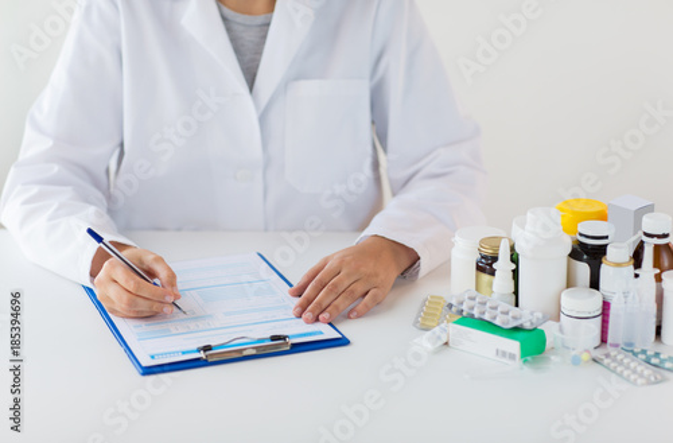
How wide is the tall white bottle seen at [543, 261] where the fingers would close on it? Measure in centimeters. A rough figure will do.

5cm

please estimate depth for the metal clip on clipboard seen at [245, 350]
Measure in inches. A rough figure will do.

53in

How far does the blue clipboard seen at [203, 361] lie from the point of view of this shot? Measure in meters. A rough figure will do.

1.34m

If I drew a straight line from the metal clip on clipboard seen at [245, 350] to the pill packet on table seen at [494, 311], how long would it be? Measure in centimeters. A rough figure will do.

26cm

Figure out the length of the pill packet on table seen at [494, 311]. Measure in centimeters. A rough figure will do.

10cm

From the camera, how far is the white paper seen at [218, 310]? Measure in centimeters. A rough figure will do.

145cm

